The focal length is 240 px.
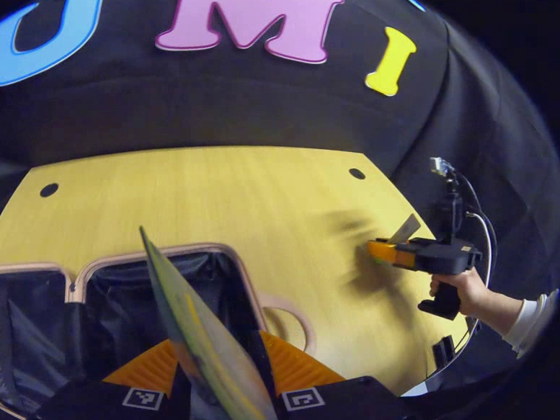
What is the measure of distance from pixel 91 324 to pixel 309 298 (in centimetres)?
33.7

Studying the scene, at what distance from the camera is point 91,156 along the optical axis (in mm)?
458

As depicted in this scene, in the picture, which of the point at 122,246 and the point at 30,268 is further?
the point at 122,246

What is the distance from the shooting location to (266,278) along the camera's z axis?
36.6cm

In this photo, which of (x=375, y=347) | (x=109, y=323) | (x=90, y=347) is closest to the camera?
(x=90, y=347)

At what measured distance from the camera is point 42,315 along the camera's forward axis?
6.11 inches

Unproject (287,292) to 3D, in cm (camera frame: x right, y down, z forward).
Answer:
(1.7, 15.2, 35.9)

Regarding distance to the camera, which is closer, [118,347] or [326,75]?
[118,347]

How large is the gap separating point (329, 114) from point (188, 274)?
0.549 m

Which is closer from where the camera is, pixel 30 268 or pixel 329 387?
pixel 329 387

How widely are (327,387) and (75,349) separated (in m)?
0.280

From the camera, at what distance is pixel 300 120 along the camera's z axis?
0.590 meters

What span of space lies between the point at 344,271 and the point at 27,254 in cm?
64.0

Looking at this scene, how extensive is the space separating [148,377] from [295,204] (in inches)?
18.80

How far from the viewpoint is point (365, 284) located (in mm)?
416

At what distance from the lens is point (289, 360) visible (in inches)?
3.72

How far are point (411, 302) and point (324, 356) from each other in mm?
258

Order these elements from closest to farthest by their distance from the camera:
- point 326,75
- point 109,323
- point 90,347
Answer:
1. point 90,347
2. point 109,323
3. point 326,75

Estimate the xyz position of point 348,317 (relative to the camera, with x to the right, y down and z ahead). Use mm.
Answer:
(131, 205, 354)

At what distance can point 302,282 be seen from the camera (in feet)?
1.248

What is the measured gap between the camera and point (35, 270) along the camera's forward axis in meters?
0.186

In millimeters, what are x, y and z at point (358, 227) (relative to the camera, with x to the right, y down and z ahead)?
(190, 42, 531)

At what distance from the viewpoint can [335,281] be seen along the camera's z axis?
402mm
